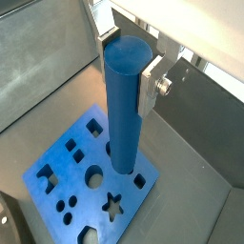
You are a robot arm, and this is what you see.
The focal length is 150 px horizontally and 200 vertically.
I'm trying to tell which is farther from the camera, the cylinder at [122, 115] or the grip at [127, 71].
=> The cylinder
How far away does the spot at pixel [209, 18] sit from the point where this was shot?
=> 0.065 m
What distance separates the spot at pixel [187, 33] from the camera?
=> 0.074 m
what depth is the spot at pixel [224, 212] at
=> 0.342 m
Tell me the distance between the camera and the spot at pixel [103, 91].
=> 0.509 m
The spot at pixel [190, 146] — depth?
=> 0.426 m
